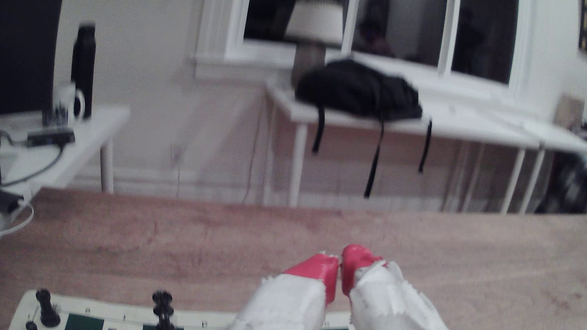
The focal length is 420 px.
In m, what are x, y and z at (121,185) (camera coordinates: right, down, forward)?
(-0.823, 0.094, 1.857)

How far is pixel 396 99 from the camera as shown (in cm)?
114.5

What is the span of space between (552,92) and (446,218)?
6.367 feet

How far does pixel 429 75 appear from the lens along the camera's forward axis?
1875 millimetres

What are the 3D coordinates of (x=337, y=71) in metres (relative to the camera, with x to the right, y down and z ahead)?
(0.122, -0.264, 1.154)

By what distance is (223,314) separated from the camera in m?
0.35

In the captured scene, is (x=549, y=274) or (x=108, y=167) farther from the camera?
(x=108, y=167)

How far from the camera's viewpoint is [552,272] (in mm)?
489

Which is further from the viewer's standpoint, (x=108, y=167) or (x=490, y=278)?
(x=108, y=167)

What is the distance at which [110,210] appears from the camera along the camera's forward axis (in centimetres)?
50.2

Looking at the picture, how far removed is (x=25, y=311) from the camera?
284mm

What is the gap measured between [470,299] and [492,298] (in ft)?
0.11

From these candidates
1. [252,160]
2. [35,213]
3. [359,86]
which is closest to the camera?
[35,213]

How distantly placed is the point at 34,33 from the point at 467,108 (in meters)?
1.90

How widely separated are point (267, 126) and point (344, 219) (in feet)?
4.27

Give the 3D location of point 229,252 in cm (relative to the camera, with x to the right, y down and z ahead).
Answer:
(-7.2, 9.8, 46.2)

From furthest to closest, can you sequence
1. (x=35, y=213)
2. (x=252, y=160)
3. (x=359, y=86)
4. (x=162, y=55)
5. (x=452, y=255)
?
(x=252, y=160) > (x=162, y=55) > (x=359, y=86) > (x=452, y=255) > (x=35, y=213)

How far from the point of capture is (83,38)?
82.9 cm

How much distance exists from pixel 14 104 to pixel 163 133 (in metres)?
1.20

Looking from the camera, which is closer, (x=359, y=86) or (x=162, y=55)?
(x=359, y=86)

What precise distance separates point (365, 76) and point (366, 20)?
75.9 centimetres

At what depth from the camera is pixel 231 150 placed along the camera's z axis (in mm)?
1866

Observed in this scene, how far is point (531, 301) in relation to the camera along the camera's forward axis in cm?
41.9
